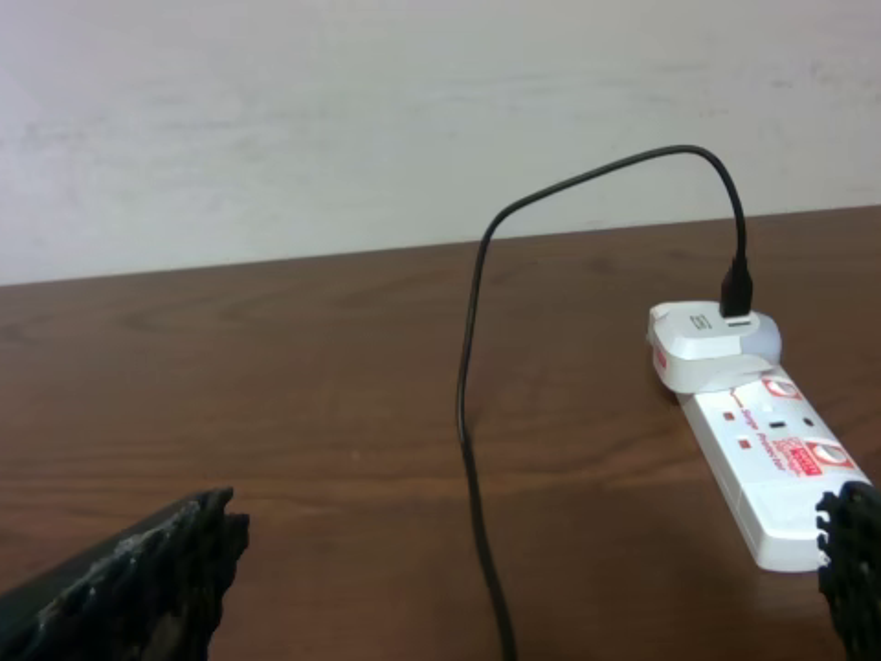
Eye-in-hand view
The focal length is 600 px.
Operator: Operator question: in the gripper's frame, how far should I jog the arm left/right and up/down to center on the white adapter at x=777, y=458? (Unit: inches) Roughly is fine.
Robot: 5 in to the right / 4 in down
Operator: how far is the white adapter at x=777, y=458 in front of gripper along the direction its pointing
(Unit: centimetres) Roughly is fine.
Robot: 16 cm
